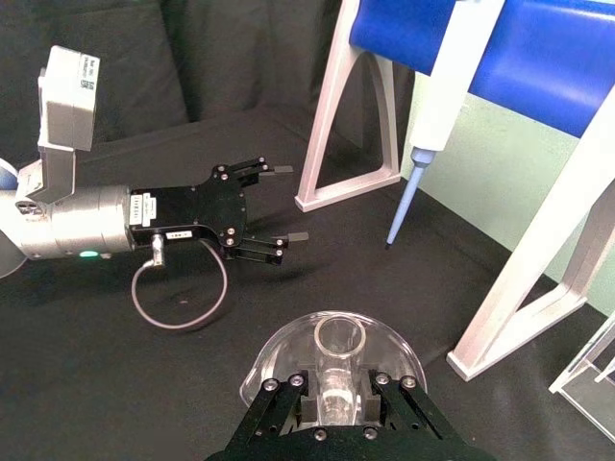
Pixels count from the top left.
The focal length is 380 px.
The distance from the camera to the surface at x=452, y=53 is 26.2 cm.
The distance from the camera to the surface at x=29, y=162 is 62.9 cm.
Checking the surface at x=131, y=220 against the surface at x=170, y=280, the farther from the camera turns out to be the surface at x=170, y=280.
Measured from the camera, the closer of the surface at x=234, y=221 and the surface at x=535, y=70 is the surface at x=535, y=70.
